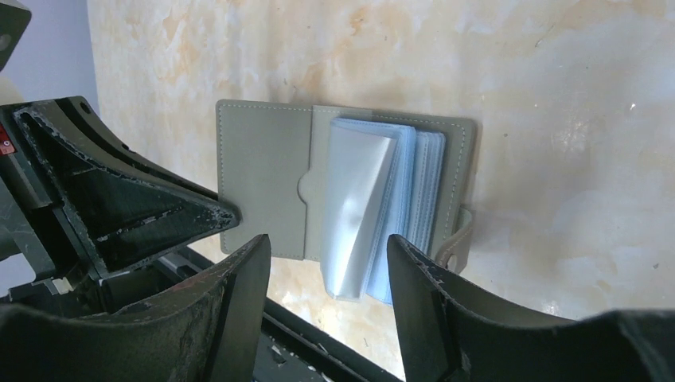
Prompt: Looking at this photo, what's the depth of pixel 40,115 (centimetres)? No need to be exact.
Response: 16

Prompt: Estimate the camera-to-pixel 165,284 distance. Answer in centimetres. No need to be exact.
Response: 44

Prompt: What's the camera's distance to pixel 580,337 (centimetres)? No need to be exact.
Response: 4

